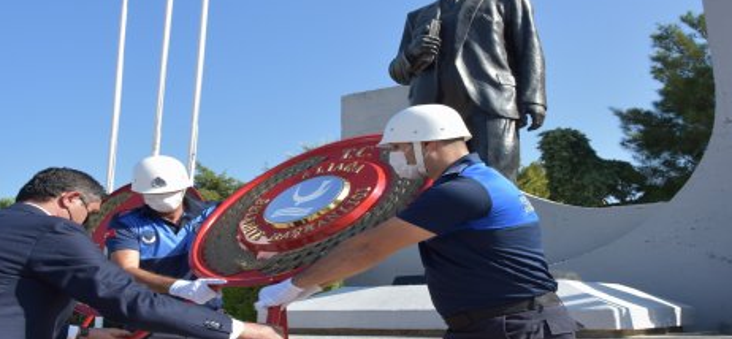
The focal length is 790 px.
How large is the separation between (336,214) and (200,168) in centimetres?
2204

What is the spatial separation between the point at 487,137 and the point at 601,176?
44.9 feet

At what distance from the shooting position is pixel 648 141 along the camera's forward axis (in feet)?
82.4

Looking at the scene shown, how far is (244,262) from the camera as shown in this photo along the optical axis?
2.54 meters

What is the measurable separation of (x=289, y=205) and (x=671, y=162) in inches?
959

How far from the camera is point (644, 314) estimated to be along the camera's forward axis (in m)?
5.63

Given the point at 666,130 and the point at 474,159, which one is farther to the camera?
the point at 666,130

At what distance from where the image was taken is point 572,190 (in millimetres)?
17571

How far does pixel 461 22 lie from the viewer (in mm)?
5479

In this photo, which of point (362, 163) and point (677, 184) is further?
point (677, 184)

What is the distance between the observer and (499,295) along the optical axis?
2279 millimetres

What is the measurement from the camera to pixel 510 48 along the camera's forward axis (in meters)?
5.53

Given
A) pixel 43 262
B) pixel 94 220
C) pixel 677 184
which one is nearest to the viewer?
pixel 43 262

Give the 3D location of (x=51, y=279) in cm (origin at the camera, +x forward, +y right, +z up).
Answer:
(216, -86, -30)

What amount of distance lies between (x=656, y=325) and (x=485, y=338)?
421 cm

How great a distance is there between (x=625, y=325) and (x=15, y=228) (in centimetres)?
435

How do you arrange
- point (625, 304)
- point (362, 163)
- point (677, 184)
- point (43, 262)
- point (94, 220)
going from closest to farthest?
point (43, 262) < point (362, 163) < point (94, 220) < point (625, 304) < point (677, 184)

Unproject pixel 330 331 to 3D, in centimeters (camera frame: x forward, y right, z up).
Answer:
(654, -30, -135)

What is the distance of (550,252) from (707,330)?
2.21 meters

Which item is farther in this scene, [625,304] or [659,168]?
[659,168]

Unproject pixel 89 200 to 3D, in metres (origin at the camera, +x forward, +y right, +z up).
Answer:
(2.58, -0.90, -0.10)

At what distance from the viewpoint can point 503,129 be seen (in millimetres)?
5310

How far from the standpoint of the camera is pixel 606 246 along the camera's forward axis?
8590mm
